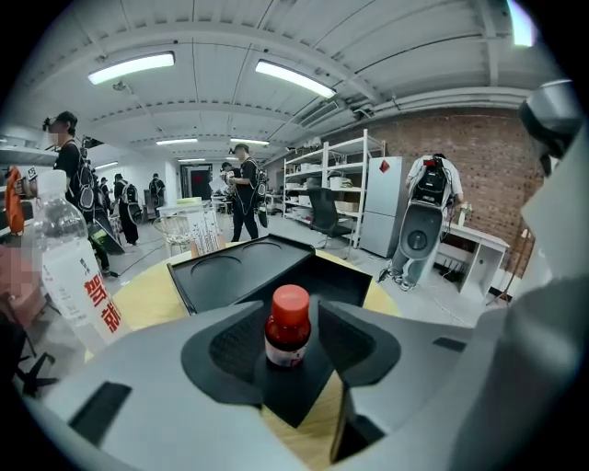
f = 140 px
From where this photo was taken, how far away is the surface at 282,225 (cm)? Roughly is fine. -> 381
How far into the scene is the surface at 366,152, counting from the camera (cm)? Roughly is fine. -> 185
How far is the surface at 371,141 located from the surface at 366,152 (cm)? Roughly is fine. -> 31
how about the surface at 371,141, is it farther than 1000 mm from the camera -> Yes.
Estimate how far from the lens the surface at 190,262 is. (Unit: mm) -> 206
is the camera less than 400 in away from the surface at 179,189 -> Yes.
